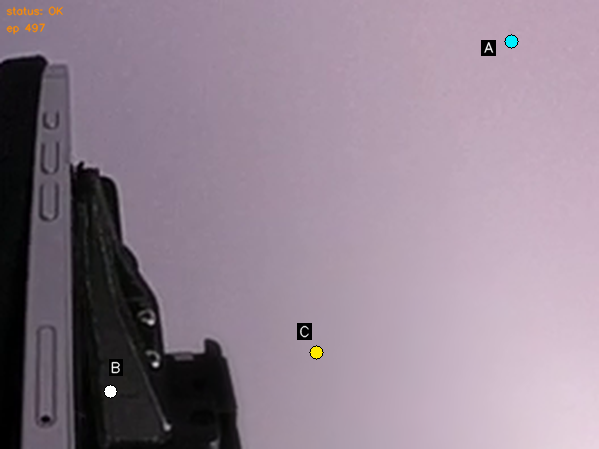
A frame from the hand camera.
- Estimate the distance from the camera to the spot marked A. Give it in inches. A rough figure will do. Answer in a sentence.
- The distance between the lens and the spot marked A is 25 inches.
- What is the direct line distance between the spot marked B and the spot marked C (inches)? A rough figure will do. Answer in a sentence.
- The Euclidean distance from the spot marked B to the spot marked C measures 16 inches.
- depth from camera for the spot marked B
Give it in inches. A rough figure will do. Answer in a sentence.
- Looking through the camera, the spot marked B is about 9 inches away.
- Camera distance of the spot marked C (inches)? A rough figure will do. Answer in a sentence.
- From the viewpoint of this photo, the spot marked C is 24 inches away.
